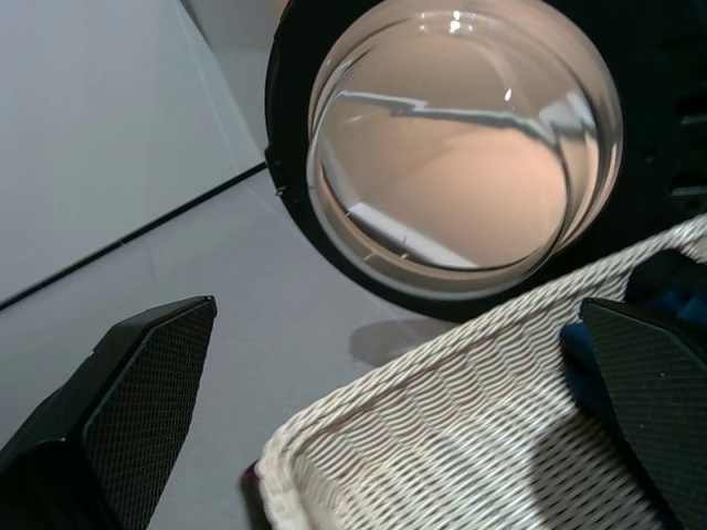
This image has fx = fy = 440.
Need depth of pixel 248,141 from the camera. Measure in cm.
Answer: approximately 162.1 cm
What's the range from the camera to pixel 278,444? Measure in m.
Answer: approximately 0.245 m
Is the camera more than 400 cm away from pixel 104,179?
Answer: no
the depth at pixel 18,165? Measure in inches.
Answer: approximately 51.4 in
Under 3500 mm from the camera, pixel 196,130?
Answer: yes
